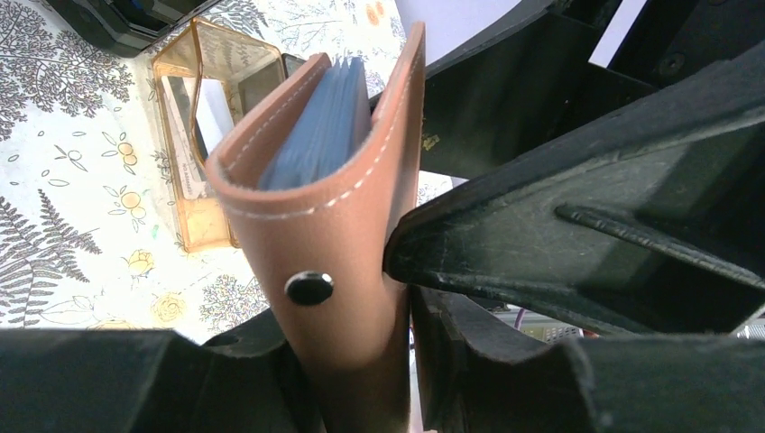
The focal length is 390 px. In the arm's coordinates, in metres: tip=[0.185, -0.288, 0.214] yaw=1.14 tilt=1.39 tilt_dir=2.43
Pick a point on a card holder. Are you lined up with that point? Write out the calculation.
Card holder: at (334, 234)
Spot straight below the gripper: (123, 307)
Error right in the picture ≈ -0.083 m, ignoring height (the point only appears right of the landing spot because of the viewpoint)
Error up in the picture ≈ -0.020 m, ignoring height (the point only appears above the landing spot because of the viewpoint)
Picture right, in the arm's axes = (cos(yaw), sin(yaw)) = (cos(1.14), sin(1.14)) = (0.418, 0.909)
Picture up, in the arm's axes = (-sin(yaw), cos(yaw)) = (-0.909, 0.418)
Move = error right · picture right + error up · picture up = -0.083 · (0.418, 0.909) + (-0.020) · (-0.909, 0.418) = (-0.017, -0.084) m
Target = tip + move = (0.185, -0.288) + (-0.017, -0.084) = (0.168, -0.372) m
Distance to move = √((-0.017)² + (-0.084)²) = 0.086 m
Lined up (within 0.02 m)? 0.086 ≥ 0.02, so no
